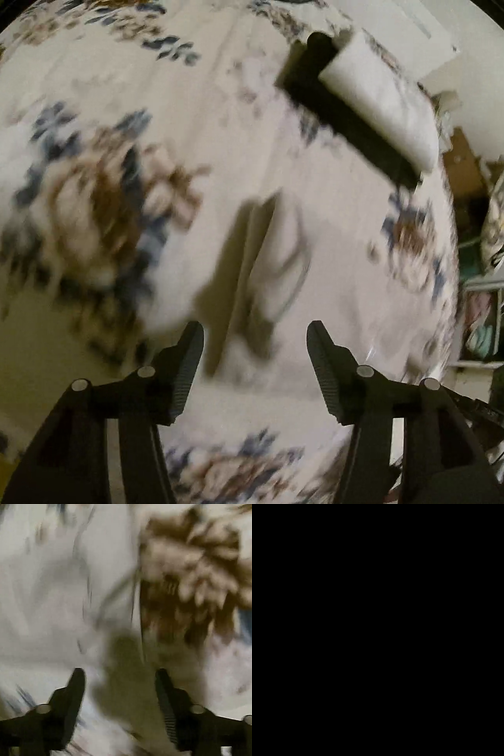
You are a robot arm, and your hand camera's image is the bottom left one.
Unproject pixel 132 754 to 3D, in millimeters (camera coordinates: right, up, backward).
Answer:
(9, -153, -192)

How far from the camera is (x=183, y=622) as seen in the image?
0.495 ft

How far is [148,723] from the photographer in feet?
0.58

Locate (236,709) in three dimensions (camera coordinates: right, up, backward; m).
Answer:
(0.101, -0.073, -0.138)

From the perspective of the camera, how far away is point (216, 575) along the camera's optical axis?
0.13 m

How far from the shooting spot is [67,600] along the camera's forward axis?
188 mm

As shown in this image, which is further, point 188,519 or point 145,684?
point 145,684

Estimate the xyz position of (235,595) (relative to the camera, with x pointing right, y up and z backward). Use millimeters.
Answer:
(89, 27, -131)

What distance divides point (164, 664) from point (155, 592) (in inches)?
2.49

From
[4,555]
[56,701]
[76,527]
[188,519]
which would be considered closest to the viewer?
[56,701]

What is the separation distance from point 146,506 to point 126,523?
25 mm

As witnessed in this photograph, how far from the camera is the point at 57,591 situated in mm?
190

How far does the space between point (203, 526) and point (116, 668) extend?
0.507ft

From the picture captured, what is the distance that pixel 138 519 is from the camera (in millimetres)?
147

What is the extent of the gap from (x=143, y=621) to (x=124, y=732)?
0.421ft

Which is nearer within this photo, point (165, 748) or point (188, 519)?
point (188, 519)

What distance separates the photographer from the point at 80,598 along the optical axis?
18.2 cm

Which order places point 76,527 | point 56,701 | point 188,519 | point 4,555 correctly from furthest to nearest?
point 4,555, point 76,527, point 188,519, point 56,701

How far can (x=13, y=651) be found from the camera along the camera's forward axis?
9.19 inches

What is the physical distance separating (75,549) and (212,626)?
150mm

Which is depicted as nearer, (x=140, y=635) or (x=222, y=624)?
(x=222, y=624)

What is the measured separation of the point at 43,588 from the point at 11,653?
11.9 centimetres

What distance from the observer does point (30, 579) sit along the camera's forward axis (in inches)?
7.95
